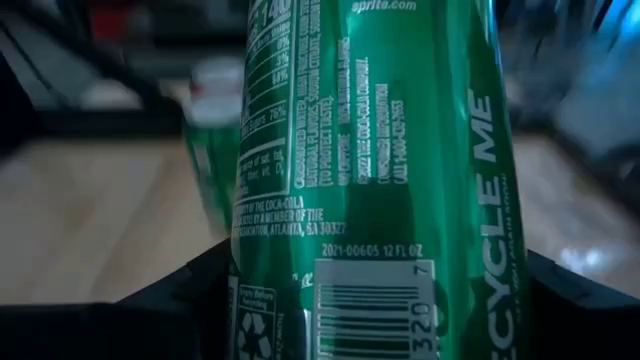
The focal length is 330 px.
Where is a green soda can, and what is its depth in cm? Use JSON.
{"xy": [378, 273], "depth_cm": 5.6}
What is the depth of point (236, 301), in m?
0.065
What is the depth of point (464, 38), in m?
0.066
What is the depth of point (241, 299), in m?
0.065
